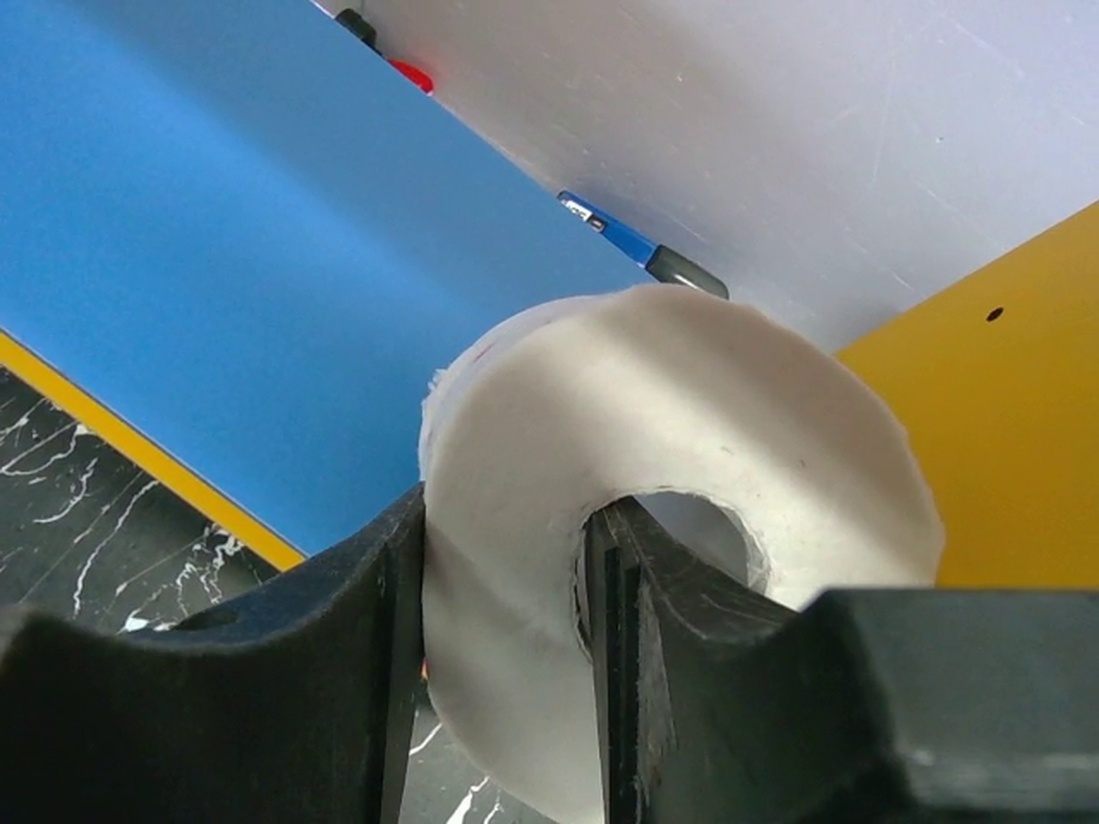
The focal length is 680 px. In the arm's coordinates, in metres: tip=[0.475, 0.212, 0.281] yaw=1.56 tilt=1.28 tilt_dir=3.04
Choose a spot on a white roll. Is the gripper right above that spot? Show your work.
White roll: at (593, 402)
Spot straight below the gripper: (514, 494)
Error right in the picture ~ 0.004 m
Error up in the picture ~ 0.007 m
Picture right, in the arm's axes = (cos(yaw), sin(yaw)) = (cos(1.56), sin(1.56)) = (0.011, 1.000)
Picture up, in the arm's axes = (-sin(yaw), cos(yaw)) = (-1.000, 0.011)
Move = error right * picture right + error up * picture up = 0.004 * (0.011, 1.000) + 0.007 * (-1.000, 0.011) = (-0.007, 0.004) m
New position = tip + move = (0.475, 0.212) + (-0.007, 0.004) = (0.468, 0.216) m
Length of the move = sqrt((-0.007)**2 + 0.004**2) = 0.008 m
Lined up (within 0.02 m)? 0.008 < 0.02, so yes
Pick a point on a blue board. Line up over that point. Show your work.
Blue board: at (253, 236)
Spot straight below the gripper: (514, 494)
Error right in the picture ~ -0.079 m
Error up in the picture ~ 0.131 m
Picture right, in the arm's axes = (cos(yaw), sin(yaw)) = (cos(1.56), sin(1.56)) = (0.011, 1.000)
Picture up, in the arm's axes = (-sin(yaw), cos(yaw)) = (-1.000, 0.011)
Move = error right * picture right + error up * picture up = -0.079 * (0.011, 1.000) + 0.131 * (-1.000, 0.011) = (-0.132, -0.078) m
New position = tip + move = (0.475, 0.212) + (-0.132, -0.078) = (0.343, 0.134) m
Length of the move = sqrt((-0.132)**2 + (-0.078)**2) = 0.153 m
Lined up before the move (within 0.02 m)? 0.153 >= 0.02, so no
